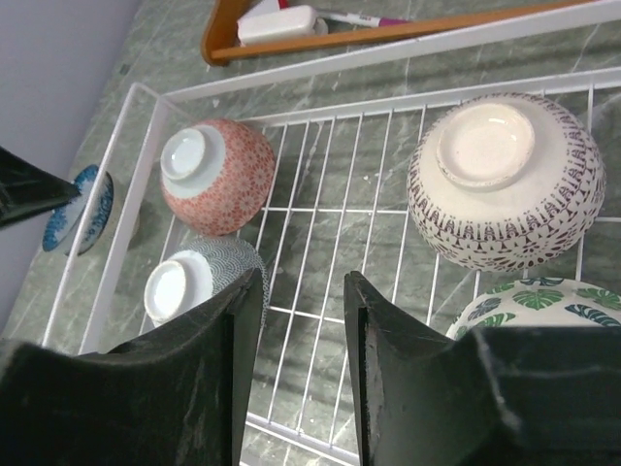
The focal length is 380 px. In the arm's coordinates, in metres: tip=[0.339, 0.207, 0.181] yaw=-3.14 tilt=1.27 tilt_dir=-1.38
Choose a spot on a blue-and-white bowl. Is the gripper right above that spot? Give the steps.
Blue-and-white bowl: pixel (63, 242)
Where the gripper would land: (431, 316)
Gap right in the picture ~ -0.378 m
Gap up in the picture ~ 0.092 m
Picture right, in the arm's axes = (cos(yaw), sin(yaw)) = (cos(-3.14), sin(-3.14)) = (-1.000, -0.002)
Picture up, in the arm's axes = (-sin(yaw), cos(yaw)) = (0.002, -1.000)
Move = gap right * picture right + gap up * picture up = -0.378 * (-1.000, -0.002) + 0.092 * (0.002, -1.000) = (0.378, -0.091) m
Goal = tip + move = (0.339, 0.207) + (0.378, -0.091) = (0.717, 0.116) m
Distance to move = sqrt(0.378**2 + (-0.091)**2) = 0.389 m
Lined up (within 0.02 m)? 0.389 >= 0.02, so no
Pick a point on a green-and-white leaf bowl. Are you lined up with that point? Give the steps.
Green-and-white leaf bowl: pixel (544, 301)
Where the gripper would land: (431, 316)
Gap right in the picture ~ 0.077 m
Gap up in the picture ~ -0.005 m, ignoring height (the point only appears above the landing spot because of the viewpoint)
Picture right, in the arm's axes = (cos(yaw), sin(yaw)) = (cos(-3.14), sin(-3.14)) = (-1.000, -0.002)
Picture up, in the arm's axes = (-sin(yaw), cos(yaw)) = (0.002, -1.000)
Move = gap right * picture right + gap up * picture up = 0.077 * (-1.000, -0.002) + (-0.005) * (0.002, -1.000) = (-0.077, 0.005) m
Goal = tip + move = (0.339, 0.207) + (-0.077, 0.005) = (0.262, 0.212) m
Distance to move = sqrt((-0.077)**2 + 0.005**2) = 0.077 m
Lined up (within 0.02 m)? 0.077 >= 0.02, so no
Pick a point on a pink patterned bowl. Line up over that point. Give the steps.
Pink patterned bowl: pixel (216, 162)
Where the gripper would land: (431, 316)
Gap right in the picture ~ -0.141 m
Gap up in the picture ~ 0.124 m
Picture right, in the arm's axes = (cos(yaw), sin(yaw)) = (cos(-3.14), sin(-3.14)) = (-1.000, -0.002)
Picture up, in the arm's axes = (-sin(yaw), cos(yaw)) = (0.002, -1.000)
Move = gap right * picture right + gap up * picture up = -0.141 * (-1.000, -0.002) + 0.124 * (0.002, -1.000) = (0.141, -0.124) m
Goal = tip + move = (0.339, 0.207) + (0.141, -0.124) = (0.480, 0.083) m
Distance to move = sqrt(0.141**2 + (-0.124)**2) = 0.188 m
Lined up already (within 0.02 m)? 0.188 >= 0.02, so no
